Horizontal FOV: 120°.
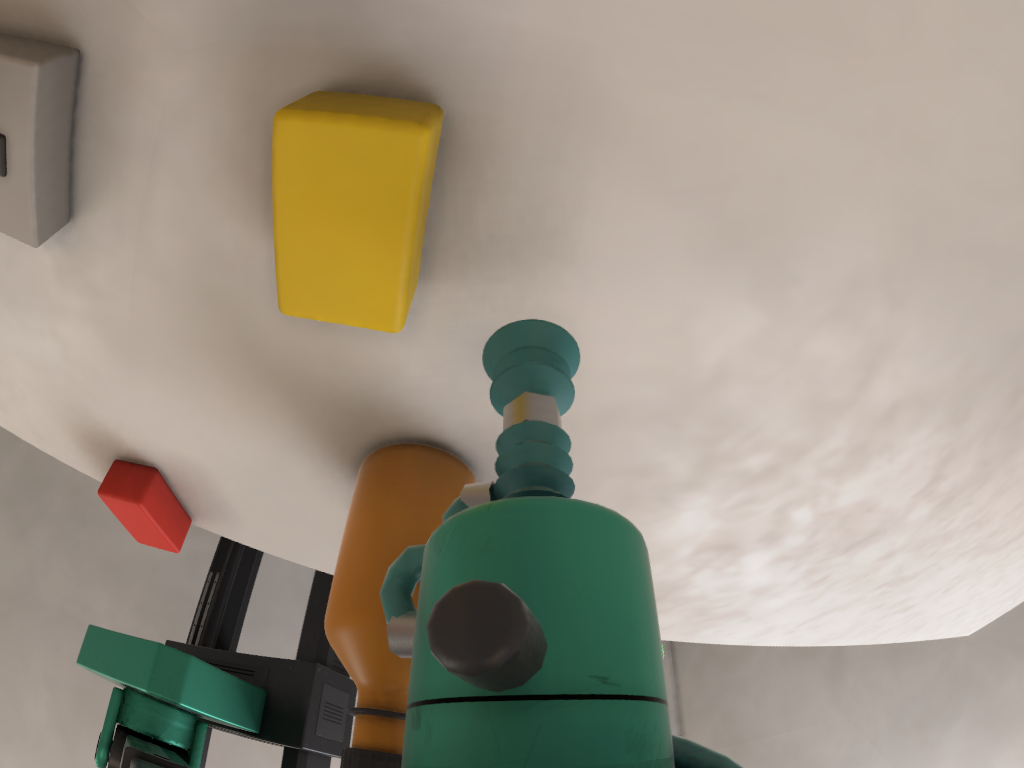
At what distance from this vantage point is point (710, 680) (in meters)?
2.383

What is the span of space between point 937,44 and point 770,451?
188 millimetres

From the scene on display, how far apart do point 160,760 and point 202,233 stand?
0.595m

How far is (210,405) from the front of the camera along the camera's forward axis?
7.69 inches

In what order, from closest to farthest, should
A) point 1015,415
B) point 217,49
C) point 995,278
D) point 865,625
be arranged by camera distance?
point 217,49 → point 995,278 → point 1015,415 → point 865,625

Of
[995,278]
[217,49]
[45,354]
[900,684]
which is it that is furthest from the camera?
[900,684]

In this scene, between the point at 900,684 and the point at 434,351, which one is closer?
the point at 434,351

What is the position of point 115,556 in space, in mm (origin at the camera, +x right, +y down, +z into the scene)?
(-1758, 765, 1581)

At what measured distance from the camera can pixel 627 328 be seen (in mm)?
165

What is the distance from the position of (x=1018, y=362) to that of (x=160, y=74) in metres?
0.401

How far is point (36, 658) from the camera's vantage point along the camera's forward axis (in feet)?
3.541

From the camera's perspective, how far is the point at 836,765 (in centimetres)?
143.6

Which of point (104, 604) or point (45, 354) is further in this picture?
point (104, 604)

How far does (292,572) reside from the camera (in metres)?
2.032

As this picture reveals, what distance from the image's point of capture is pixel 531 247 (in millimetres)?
145

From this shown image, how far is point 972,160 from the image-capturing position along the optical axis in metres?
0.107

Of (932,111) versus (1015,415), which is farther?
(1015,415)

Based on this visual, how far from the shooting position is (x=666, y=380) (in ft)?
0.596

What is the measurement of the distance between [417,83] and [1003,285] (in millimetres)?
251

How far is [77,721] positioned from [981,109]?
8.274ft

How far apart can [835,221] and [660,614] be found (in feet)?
1.082

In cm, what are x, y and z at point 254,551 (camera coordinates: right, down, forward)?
(-67.1, 43.7, 110.7)

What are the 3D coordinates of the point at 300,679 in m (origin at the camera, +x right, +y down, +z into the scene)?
(-0.379, 0.530, 0.713)
